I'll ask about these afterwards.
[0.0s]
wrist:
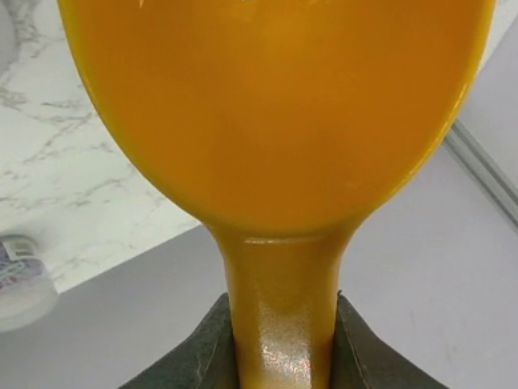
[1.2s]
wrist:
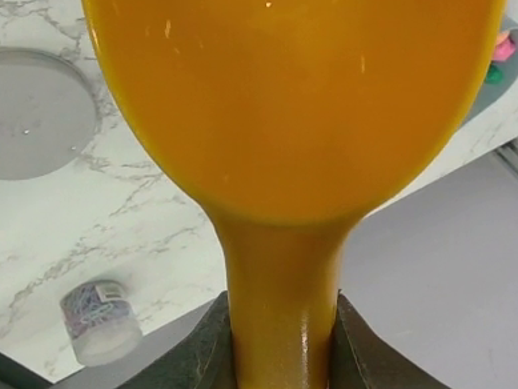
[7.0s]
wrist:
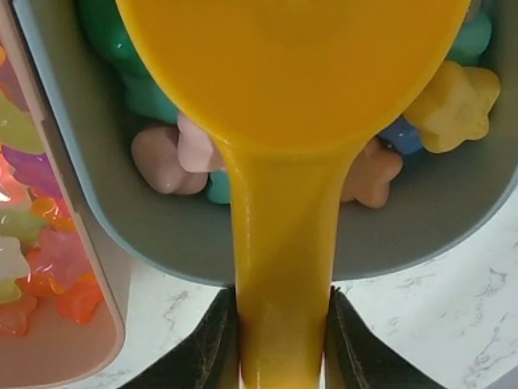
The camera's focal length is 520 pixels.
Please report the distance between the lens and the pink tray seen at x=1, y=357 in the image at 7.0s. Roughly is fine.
18 centimetres
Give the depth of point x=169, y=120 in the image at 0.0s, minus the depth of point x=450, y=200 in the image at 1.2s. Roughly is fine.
-65 centimetres
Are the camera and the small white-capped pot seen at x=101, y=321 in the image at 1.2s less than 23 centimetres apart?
no
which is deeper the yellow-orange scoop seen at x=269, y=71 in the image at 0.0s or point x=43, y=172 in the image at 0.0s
point x=43, y=172 in the image at 0.0s
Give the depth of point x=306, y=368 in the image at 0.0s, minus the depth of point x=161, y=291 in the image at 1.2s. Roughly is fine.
-43 centimetres
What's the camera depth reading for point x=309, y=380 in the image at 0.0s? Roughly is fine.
11 centimetres
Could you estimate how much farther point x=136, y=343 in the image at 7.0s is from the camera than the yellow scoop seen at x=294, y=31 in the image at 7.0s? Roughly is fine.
16 centimetres
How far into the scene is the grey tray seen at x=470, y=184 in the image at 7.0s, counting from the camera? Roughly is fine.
14 centimetres
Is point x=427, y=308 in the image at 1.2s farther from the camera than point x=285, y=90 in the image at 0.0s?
yes
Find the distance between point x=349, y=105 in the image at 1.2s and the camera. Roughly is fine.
8 centimetres
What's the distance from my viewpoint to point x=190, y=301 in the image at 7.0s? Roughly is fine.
22 centimetres
